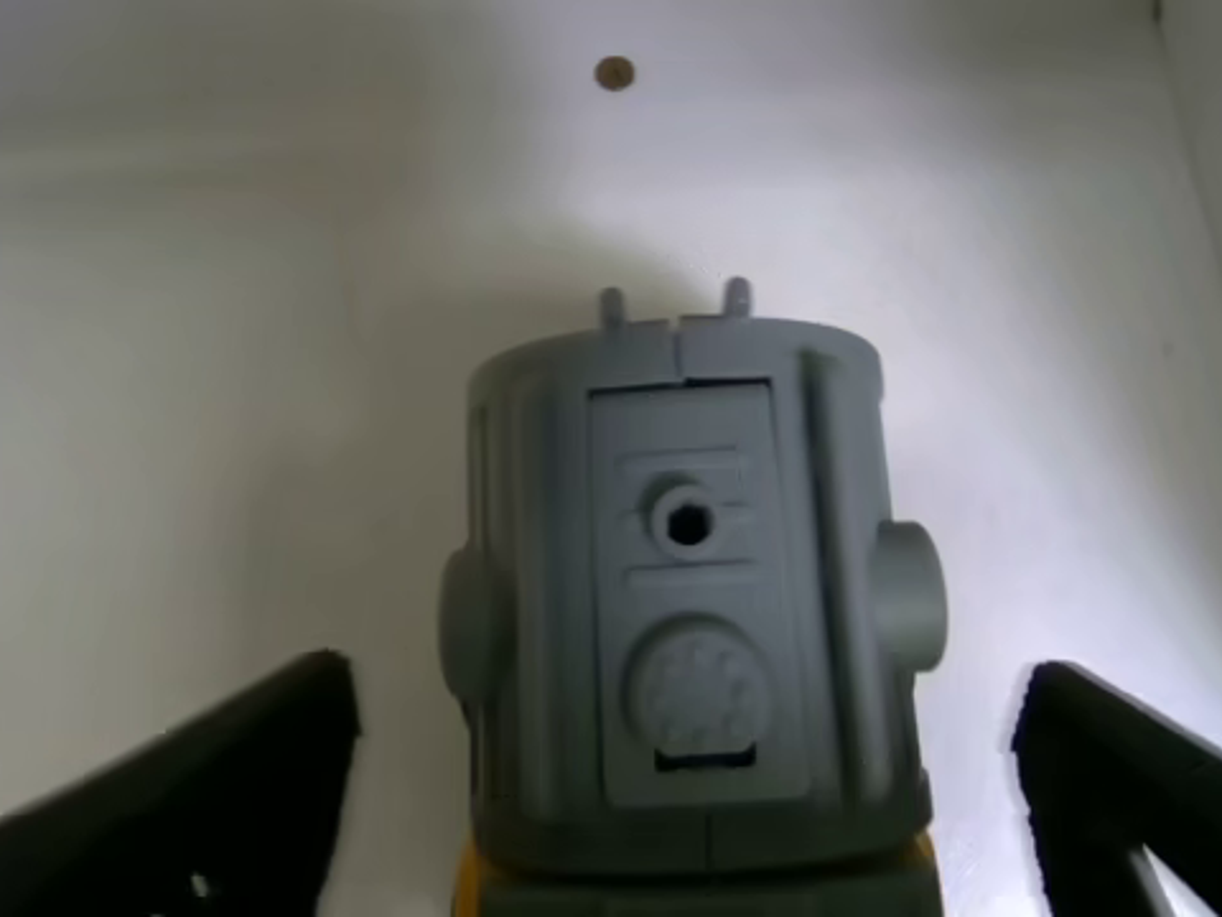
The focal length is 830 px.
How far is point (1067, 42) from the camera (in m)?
0.156
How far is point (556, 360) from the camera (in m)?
0.089
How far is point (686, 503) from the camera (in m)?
0.084
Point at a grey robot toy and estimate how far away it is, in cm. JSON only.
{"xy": [681, 635], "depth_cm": 8.0}
